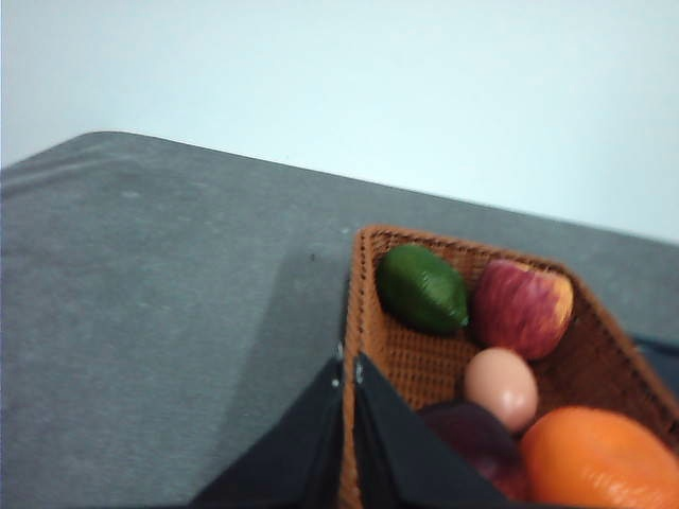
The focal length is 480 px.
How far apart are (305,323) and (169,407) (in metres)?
0.126

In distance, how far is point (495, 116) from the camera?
0.688m

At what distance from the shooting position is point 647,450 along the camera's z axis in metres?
0.227

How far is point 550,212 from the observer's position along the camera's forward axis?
75.4 centimetres

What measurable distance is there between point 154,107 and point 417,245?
0.497 meters

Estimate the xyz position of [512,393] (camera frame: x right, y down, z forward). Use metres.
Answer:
(0.094, 0.083, 0.286)

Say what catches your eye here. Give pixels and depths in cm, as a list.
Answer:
- green lime-like fruit [423,287]: 36.4 cm
- red-yellow apple [522,308]: 34.4 cm
- dark purple fruit [477,441]: 21.3 cm
- orange fruit [599,456]: 22.1 cm
- egg [502,387]: 28.9 cm

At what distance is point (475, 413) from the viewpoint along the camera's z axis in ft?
0.756

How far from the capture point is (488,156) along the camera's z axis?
716 millimetres

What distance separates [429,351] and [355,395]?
27.2 cm

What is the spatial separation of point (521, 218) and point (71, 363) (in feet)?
2.040

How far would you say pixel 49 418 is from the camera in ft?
0.859

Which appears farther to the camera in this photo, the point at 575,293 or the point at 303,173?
the point at 303,173

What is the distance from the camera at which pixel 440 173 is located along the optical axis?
730 mm

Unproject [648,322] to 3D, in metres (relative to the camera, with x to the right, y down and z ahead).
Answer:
(0.312, 0.073, 0.512)

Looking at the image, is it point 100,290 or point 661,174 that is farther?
point 661,174

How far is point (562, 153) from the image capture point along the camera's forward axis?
710mm

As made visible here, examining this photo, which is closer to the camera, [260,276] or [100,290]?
[100,290]
